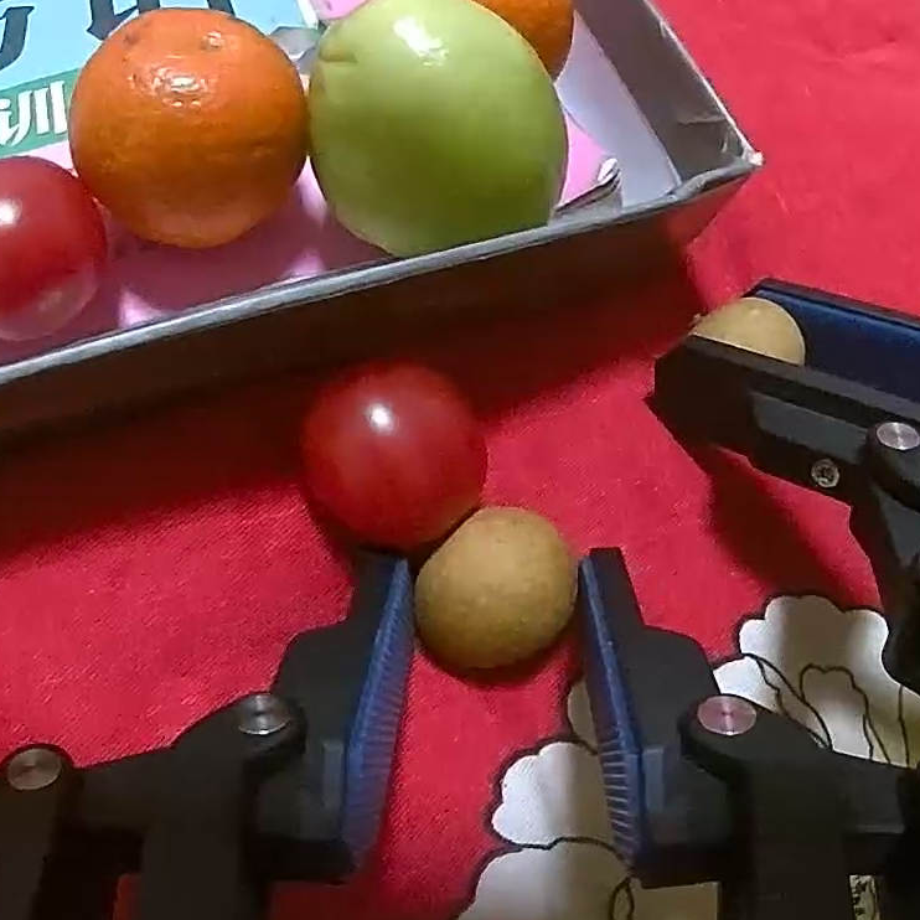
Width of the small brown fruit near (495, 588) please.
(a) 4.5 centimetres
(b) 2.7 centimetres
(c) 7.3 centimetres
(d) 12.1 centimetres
b
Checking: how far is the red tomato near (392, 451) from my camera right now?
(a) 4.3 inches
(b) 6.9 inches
a
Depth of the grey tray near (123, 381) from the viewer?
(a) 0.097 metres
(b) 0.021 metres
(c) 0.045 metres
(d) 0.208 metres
a
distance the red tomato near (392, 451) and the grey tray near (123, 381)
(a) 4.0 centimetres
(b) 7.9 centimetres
a
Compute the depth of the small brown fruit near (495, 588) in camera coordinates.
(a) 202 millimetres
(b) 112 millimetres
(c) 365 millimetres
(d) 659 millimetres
b
